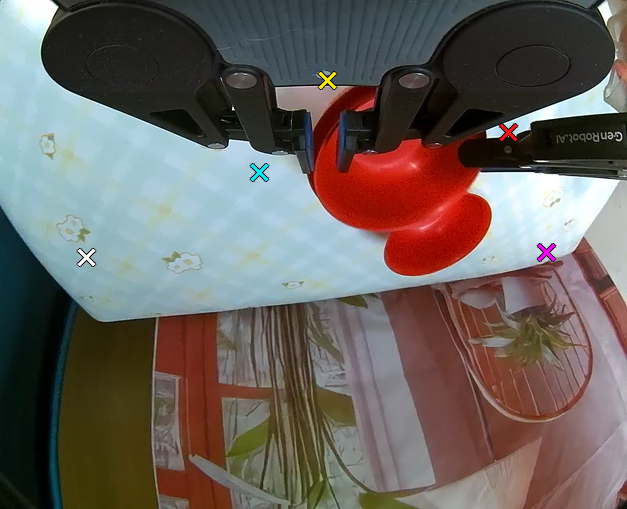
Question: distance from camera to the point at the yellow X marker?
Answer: 58 mm

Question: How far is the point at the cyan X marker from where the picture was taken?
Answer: 235 mm

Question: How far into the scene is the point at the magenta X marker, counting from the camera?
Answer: 466 mm

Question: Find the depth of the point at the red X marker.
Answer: 240 mm

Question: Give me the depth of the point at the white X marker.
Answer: 260 mm

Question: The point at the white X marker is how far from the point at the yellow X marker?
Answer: 350 mm

